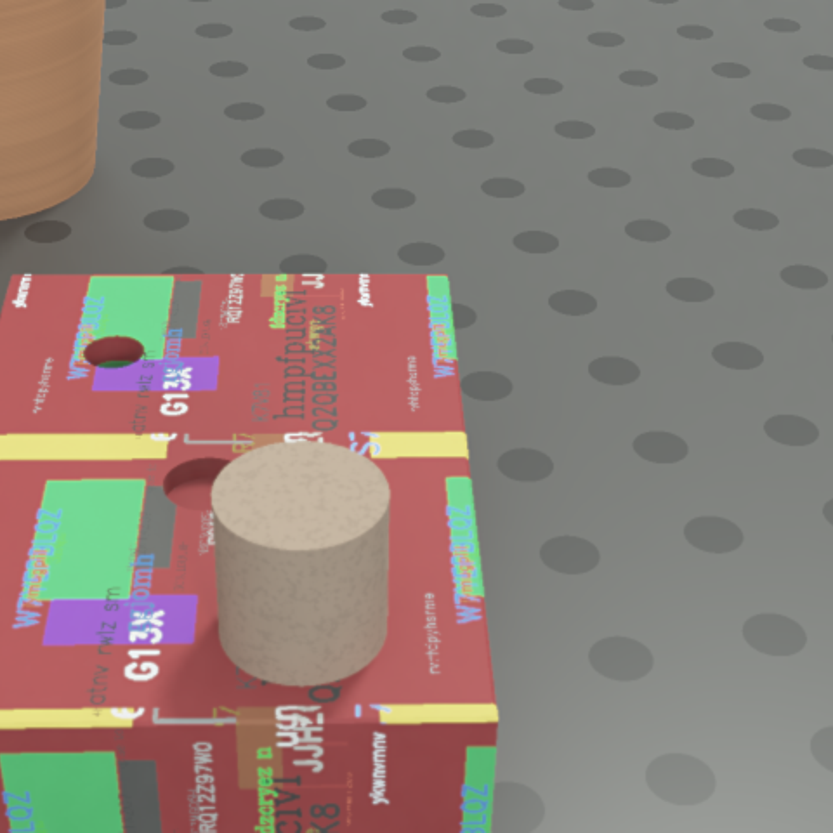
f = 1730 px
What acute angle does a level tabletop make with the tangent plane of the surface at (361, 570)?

roughly 90 deg

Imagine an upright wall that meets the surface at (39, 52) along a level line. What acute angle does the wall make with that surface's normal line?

roughly 82 deg

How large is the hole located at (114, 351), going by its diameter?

roughly 1 cm

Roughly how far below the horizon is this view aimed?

roughly 35 deg

